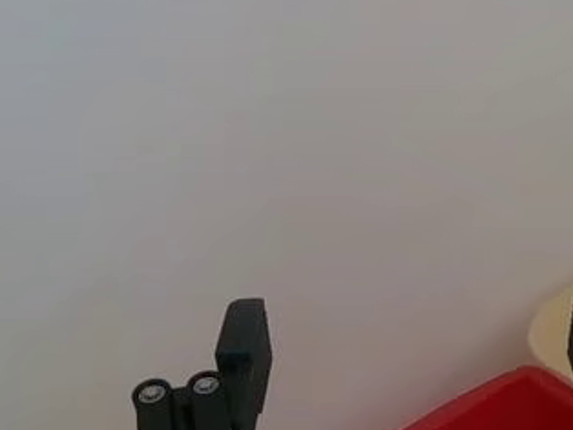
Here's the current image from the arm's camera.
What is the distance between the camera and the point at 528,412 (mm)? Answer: About 413 mm from the camera.
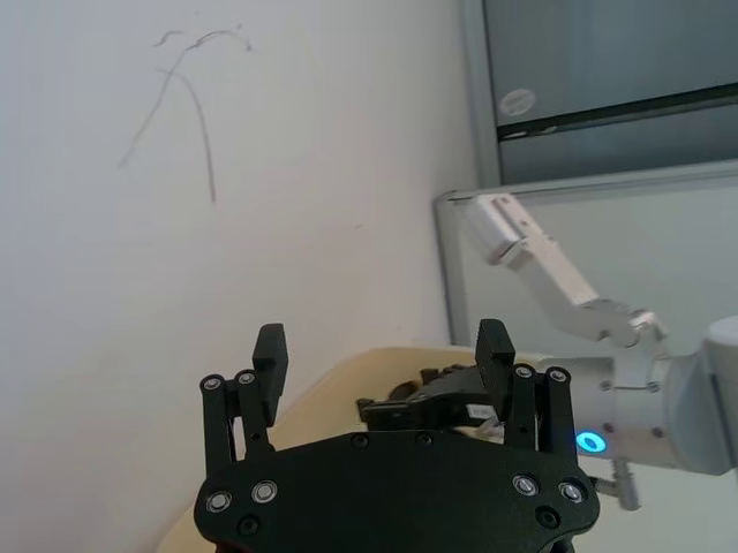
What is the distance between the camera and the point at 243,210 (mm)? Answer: About 366 mm from the camera.
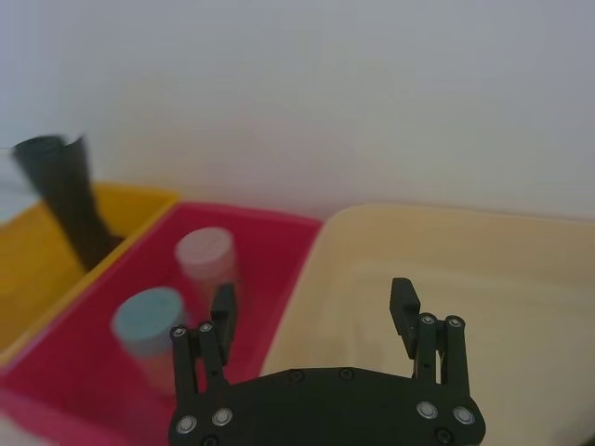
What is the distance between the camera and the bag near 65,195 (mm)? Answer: About 353 mm from the camera.
